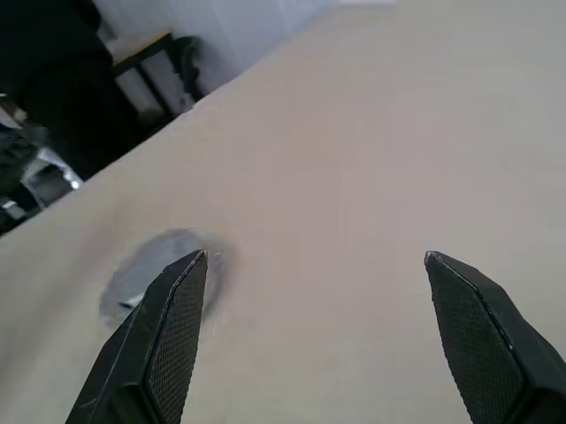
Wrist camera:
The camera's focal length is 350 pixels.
(1) I want to know how far pixel [486, 344] is from the camera. Give it in centimetres. A rough figure will do. Say it as you would aloud.
Solution: Seven centimetres
(2) Length of the straight line joining pixel [130, 350] and pixel [486, 344]? Give it in centimetres. A rough figure will do. Say it as you would aloud.
Solution: Seven centimetres
(3) what is distance of pixel [458, 306] to the camera
Give it in centimetres. A rough figure will do. Say it as you would aloud.
Solution: Nine centimetres
